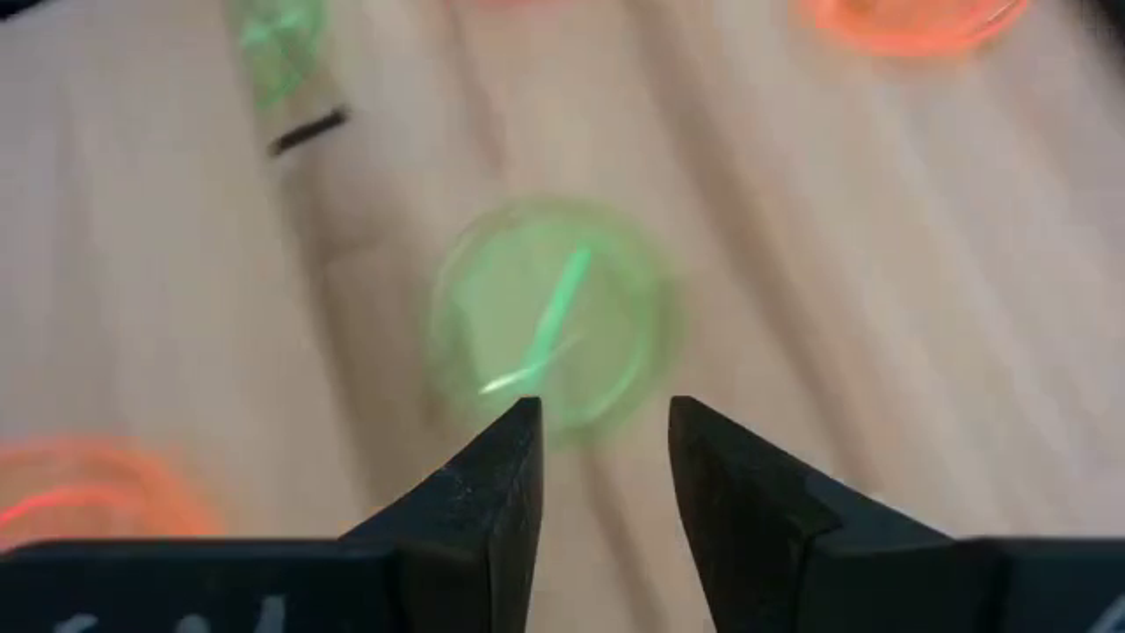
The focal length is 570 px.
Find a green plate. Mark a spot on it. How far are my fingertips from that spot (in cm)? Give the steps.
Where the fingertips would meet: pixel (613, 419), depth ≈ 10.9 cm
Green plate: pixel (556, 313), depth ≈ 35.6 cm
Ahead = object depth - fingertip depth = 35.6 - 10.9 = 24.7 cm
Right of the fingertips ≈ -1.1 cm
Down from the fingertips ≈ -2.4 cm
Distance = √(ahead² + right² + down²) = √(24.7² + (-1.1)² + (-2.4)²) = 24.8 cm
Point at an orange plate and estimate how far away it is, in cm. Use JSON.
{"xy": [892, 27], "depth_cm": 38.3}
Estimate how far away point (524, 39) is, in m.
0.41
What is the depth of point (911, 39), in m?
0.38
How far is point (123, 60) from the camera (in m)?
0.44
